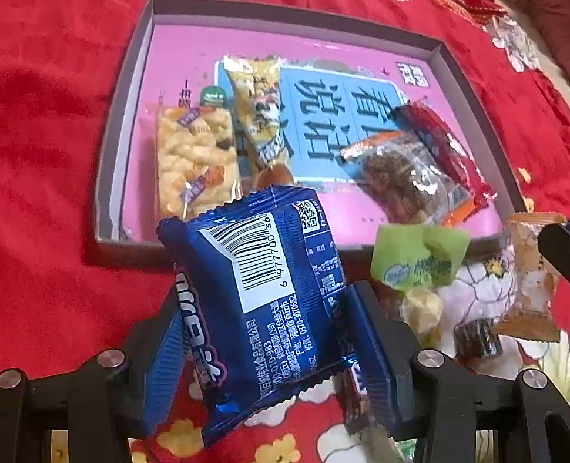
farthest of the blue snack packet @ 258,280 and the yellowish candy @ 423,309	yellowish candy
closest between the yellow puffed bar @ 194,163 and the point at 352,108	yellow puffed bar @ 194,163
the yellow stick pack @ 255,104 depth estimate (centimetres)	21
the green packet @ 418,262 depth (from camera) (centimetres)	20
far object the brown packet @ 400,180 vs the point at 223,45	point at 223,45
the point at 305,133 or the point at 63,136 in front	point at 63,136
sensor-to-shallow grey box @ 129,121 distance (centimetres)	22
the point at 334,174 minus the point at 381,392 depth (centimetres)	17
